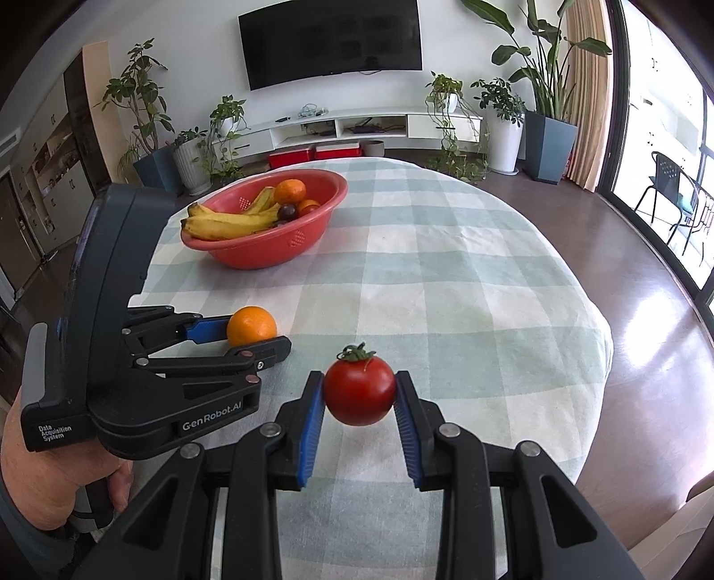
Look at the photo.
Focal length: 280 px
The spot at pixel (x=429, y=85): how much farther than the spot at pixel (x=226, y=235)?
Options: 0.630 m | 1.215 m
1.215 m
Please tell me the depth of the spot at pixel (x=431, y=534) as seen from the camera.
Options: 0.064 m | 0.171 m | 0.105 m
0.105 m
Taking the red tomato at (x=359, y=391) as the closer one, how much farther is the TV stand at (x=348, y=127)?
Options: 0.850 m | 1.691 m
1.691 m
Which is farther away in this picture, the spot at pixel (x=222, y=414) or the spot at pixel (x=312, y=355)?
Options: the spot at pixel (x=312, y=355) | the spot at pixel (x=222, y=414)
the spot at pixel (x=312, y=355)
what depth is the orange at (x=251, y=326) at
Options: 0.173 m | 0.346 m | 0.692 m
0.173 m
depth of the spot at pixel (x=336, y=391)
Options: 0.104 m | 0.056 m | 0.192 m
0.104 m
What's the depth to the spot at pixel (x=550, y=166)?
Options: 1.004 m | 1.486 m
1.486 m
